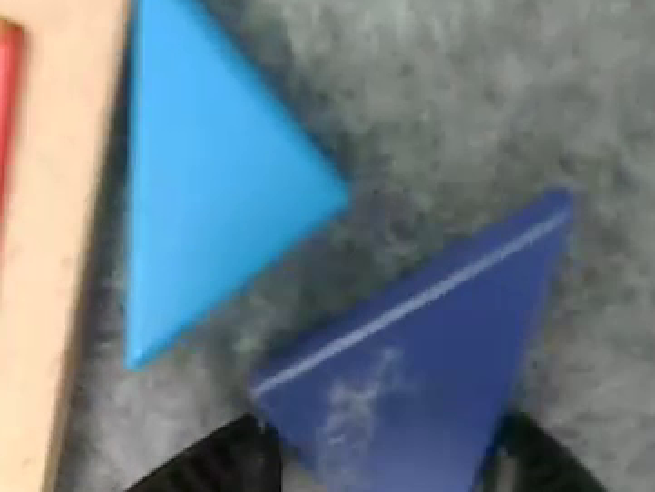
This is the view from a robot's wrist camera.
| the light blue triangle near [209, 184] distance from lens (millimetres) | 95 |
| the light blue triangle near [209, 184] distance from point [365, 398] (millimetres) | 36 |
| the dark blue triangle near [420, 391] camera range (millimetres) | 107 |
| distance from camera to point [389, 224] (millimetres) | 108 |
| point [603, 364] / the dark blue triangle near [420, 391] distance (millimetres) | 27 |
